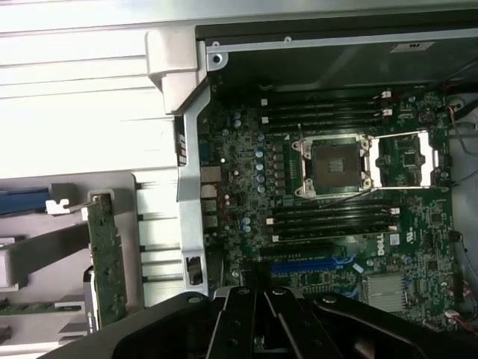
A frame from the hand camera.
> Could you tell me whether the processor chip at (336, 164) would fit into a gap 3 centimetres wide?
No
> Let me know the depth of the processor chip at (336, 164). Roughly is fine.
I'd say 35 centimetres.
